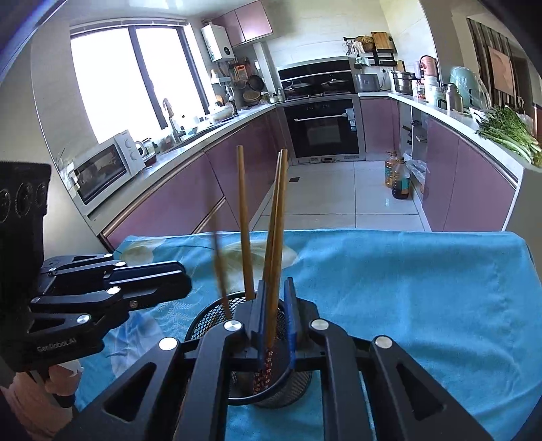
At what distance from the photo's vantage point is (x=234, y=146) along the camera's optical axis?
131.6 cm

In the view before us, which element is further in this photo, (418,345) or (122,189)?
(122,189)

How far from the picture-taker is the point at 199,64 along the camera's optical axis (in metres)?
1.574

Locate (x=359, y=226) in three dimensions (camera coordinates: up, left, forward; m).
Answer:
(0.062, -0.603, 1.348)

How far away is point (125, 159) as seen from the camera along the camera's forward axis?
2.471ft

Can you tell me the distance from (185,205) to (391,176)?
153.9cm

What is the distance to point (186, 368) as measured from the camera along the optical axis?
0.061 m

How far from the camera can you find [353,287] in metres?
0.230

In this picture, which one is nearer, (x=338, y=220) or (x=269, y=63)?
(x=338, y=220)

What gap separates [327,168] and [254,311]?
7.330ft

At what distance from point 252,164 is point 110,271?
1.576 m

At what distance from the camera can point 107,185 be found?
0.697 m

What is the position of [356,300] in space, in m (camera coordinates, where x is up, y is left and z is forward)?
(-0.075, -0.097, 0.218)

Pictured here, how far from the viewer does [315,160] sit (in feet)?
7.357

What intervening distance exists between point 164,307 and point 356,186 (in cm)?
178.7

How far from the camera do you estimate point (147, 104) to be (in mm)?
1231

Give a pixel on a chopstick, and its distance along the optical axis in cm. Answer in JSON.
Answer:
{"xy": [274, 271], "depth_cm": 12.9}

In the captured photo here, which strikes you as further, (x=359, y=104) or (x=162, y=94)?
(x=359, y=104)
